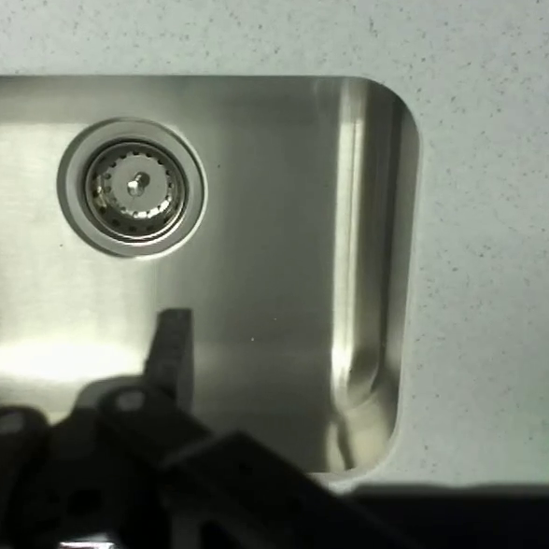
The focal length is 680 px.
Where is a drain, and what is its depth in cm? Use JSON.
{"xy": [133, 184], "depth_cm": 57.3}
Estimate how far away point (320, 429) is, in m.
0.555
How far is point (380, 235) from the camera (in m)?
0.529
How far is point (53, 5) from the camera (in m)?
0.366
